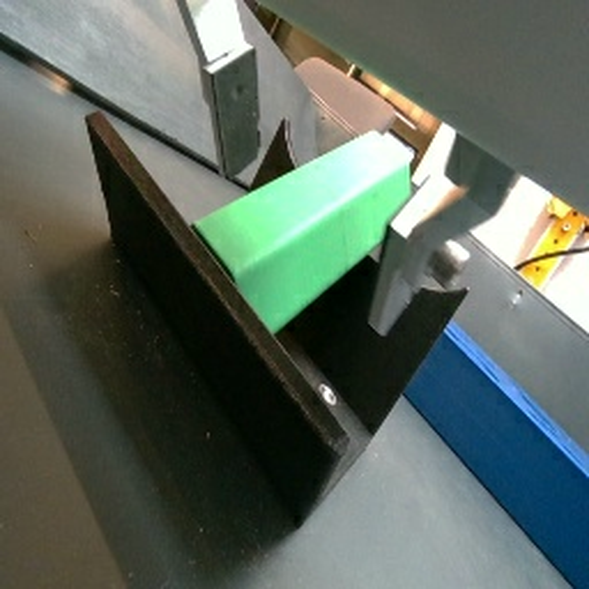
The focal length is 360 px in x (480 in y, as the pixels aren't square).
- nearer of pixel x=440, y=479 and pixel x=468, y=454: pixel x=440, y=479
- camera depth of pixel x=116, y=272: 5.6 inches
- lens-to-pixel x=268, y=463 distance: 4.4 inches
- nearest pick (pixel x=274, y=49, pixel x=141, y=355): pixel x=141, y=355
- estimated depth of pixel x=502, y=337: 20.5 inches
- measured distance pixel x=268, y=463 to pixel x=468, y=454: 8.4 inches
